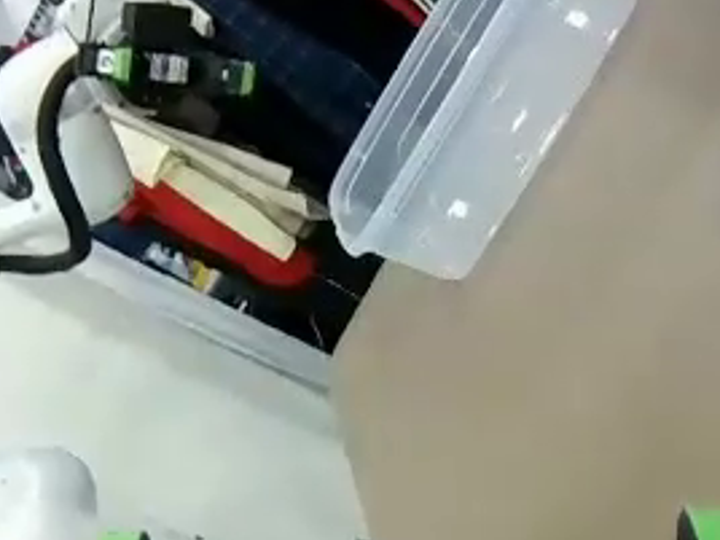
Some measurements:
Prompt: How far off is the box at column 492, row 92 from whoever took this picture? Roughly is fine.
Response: 0.7 metres

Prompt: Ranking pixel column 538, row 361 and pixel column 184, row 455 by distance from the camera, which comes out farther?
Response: pixel column 184, row 455

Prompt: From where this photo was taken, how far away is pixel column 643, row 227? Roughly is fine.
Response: 0.6 metres

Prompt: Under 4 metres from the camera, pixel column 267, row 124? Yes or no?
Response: yes

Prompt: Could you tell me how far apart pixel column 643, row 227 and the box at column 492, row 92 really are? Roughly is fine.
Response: 0.2 metres

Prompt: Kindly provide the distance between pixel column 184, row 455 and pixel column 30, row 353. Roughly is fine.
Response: 0.4 metres

